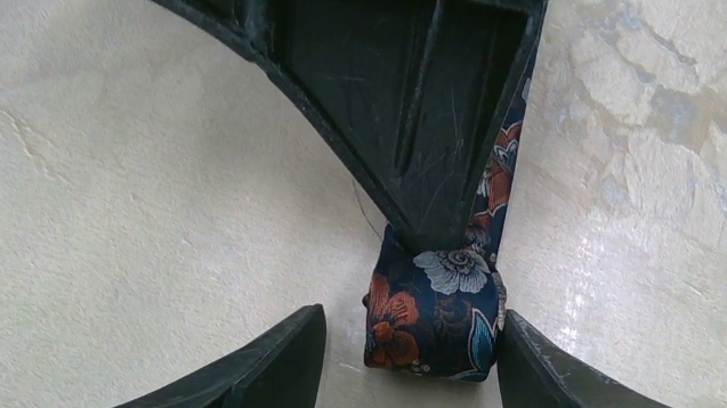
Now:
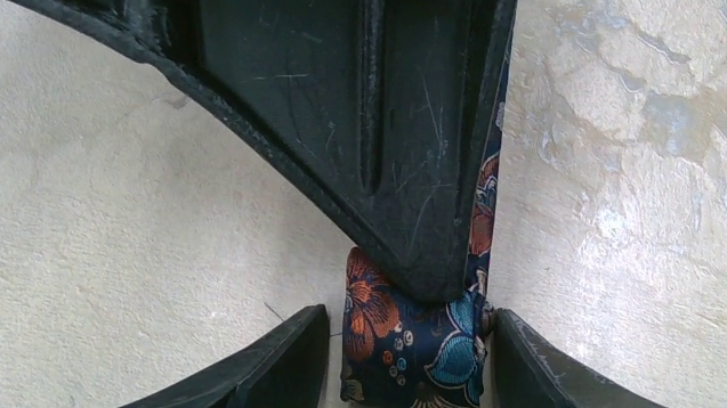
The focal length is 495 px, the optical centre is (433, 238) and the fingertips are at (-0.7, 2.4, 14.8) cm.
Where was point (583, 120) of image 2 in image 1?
[598, 103]
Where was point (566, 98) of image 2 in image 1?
[584, 83]
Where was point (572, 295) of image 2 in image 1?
[574, 252]
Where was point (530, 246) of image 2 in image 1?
[541, 206]
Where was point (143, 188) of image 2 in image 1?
[199, 115]
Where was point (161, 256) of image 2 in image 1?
[209, 176]
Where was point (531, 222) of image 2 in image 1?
[544, 185]
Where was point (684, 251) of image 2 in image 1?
[677, 226]
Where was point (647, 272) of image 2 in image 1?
[643, 240]
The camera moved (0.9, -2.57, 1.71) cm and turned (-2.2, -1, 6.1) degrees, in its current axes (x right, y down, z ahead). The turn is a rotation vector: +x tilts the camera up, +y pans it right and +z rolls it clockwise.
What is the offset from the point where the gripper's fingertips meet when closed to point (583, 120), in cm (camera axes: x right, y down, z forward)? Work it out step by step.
Same point in image 1: (598, 103)
Lens distortion: small
Without the rotation = (598, 103) rotated by (2.2, 1, -6.1) degrees = (593, 64)
Shift in y = 64 − 120 = -56 px
Pixels from centre = 64 − 238 = -174 px
Depth = (focal length × move down − pixels from centre × move ahead) ÷ shift = (495 × (-2.57) − (-174) × 1.71) ÷ (-56) = (-1272.15 − (-297.54)) ÷ (-56) = -974.61 ÷ (-56) = 17.4 cm
Right of the camera = (x − centre x) × depth ÷ focal length = (583 − 433) × 17.4 ÷ 495 = 5.3 cm
Down from the camera = (y − centre y) × depth ÷ focal length = (120 − 238) × 17.4 ÷ 495 = -4.1 cm
Offset = (right, down, depth) − fingertips = (5.3, -4.1, 17.4) − (-0.7, 2.4, 14.8) = (6.0, -6.5, 2.6) cm
Between the fingers? no
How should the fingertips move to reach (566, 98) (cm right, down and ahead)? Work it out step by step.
Same point in image 1: (584, 83)
Lens distortion: small
Without the rotation = (584, 83) rotated by (2.2, 1, -6.1) degrees = (577, 45)
Shift in y = 45 − 98 = -53 px
Pixels from centre = 45 − 238 = -193 px
Depth = (focal length × move down − pixels from centre × move ahead) ÷ shift = (495 × (-2.57) − (-193) × 1.71) ÷ (-53) = (-1272.15 − (-330.03)) ÷ (-53) = -942.12 ÷ (-53) = 17.8 cm
Right of the camera = (x − centre x) × depth ÷ focal length = (566 − 433) × 17.8 ÷ 495 = 4.8 cm
Down from the camera = (y − centre y) × depth ÷ focal length = (98 − 238) × 17.8 ÷ 495 = -5.0 cm
Offset = (right, down, depth) − fingertips = (4.8, -5.0, 17.8) − (-0.7, 2.4, 14.8) = (5.5, -7.4, 3.0) cm
Between the fingers? no
